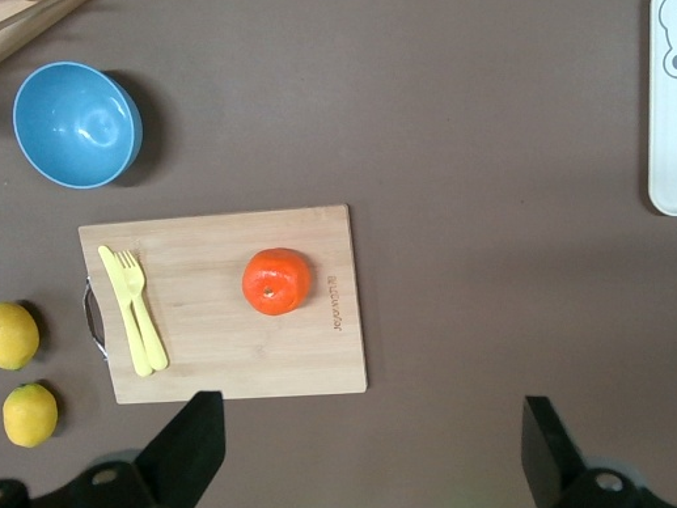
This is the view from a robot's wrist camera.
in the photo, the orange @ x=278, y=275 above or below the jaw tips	Above.
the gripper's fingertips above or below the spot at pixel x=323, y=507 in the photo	Above.
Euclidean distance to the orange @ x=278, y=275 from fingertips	41 cm.
